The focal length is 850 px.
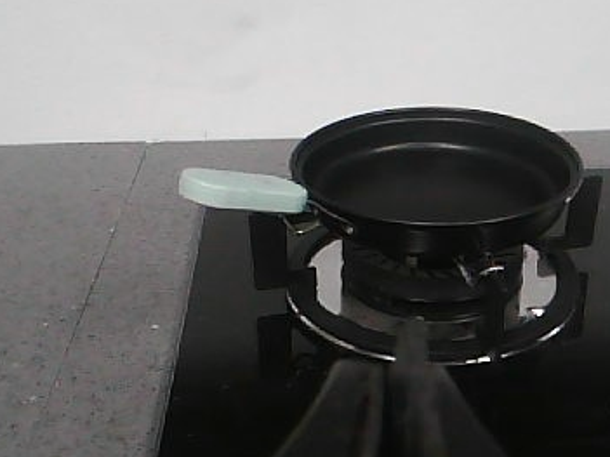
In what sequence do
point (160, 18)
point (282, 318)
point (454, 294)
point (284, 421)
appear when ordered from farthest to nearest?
point (160, 18), point (282, 318), point (454, 294), point (284, 421)

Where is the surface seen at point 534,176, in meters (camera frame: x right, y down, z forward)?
(0.139, -0.032, 0.508)

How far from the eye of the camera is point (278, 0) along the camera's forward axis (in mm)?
712

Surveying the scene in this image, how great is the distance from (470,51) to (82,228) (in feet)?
1.16

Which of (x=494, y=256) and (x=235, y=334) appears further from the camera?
(x=235, y=334)

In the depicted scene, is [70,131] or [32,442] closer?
[32,442]

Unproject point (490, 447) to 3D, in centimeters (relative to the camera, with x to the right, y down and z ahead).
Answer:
(2.1, 2.4, 9.3)

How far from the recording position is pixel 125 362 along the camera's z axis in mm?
475

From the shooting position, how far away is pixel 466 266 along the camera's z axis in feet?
1.41

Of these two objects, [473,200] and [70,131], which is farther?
[70,131]

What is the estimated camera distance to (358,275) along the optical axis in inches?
19.29

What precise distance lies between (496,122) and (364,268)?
139mm

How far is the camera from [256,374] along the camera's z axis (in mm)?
454

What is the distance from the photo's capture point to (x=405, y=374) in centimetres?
11.4

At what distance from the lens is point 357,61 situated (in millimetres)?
738

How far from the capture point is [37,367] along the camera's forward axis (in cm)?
47.5

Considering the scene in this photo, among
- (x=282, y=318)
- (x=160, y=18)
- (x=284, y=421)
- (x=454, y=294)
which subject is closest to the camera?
(x=284, y=421)

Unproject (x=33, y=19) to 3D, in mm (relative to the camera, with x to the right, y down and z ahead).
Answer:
(-216, -167, 717)

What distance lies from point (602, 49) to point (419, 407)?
2.305 feet

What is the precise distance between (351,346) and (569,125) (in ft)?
1.35

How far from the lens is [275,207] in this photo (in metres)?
0.42

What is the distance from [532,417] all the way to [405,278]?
10.5 cm

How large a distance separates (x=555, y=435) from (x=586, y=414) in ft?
0.08
